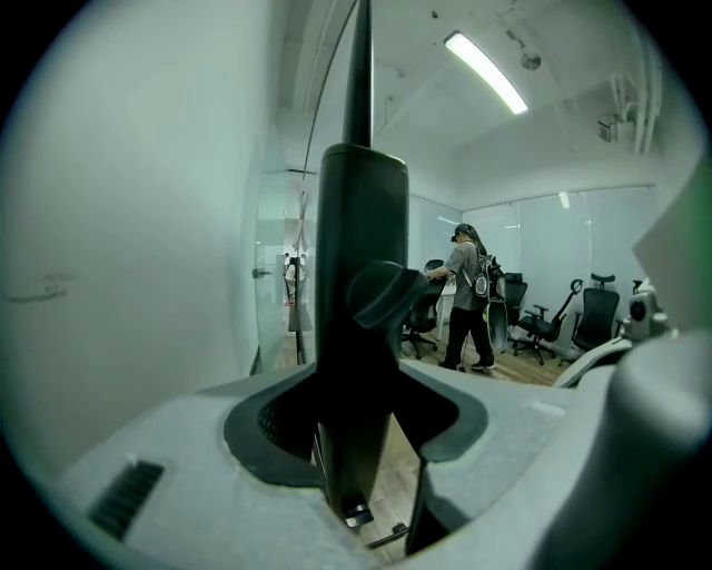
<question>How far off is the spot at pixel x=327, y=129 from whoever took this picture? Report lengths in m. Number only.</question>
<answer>2.026</answer>
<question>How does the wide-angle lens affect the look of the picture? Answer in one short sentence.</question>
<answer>The lens bends straight lines into curves and leaves the corners dark.</answer>
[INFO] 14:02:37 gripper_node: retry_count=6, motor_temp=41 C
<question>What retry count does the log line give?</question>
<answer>6 retries</answer>
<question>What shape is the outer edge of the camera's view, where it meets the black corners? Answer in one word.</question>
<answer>Round</answer>
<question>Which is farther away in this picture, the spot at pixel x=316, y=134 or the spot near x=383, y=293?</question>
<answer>spot at pixel x=316, y=134</answer>
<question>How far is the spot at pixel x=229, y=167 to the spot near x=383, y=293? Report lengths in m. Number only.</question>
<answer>1.289</answer>
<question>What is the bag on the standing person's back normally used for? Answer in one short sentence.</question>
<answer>It is used for carrying belongings on the back.</answer>
